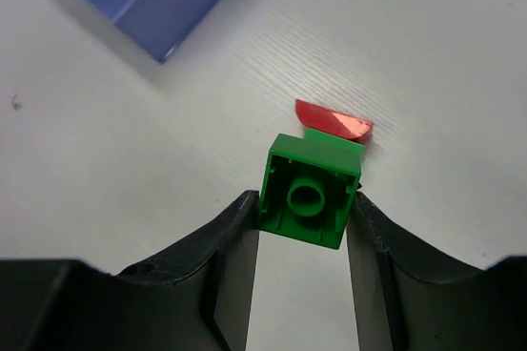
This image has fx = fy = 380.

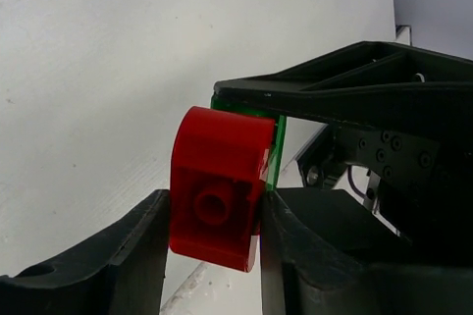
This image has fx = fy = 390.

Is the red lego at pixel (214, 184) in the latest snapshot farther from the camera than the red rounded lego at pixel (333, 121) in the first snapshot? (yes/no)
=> no
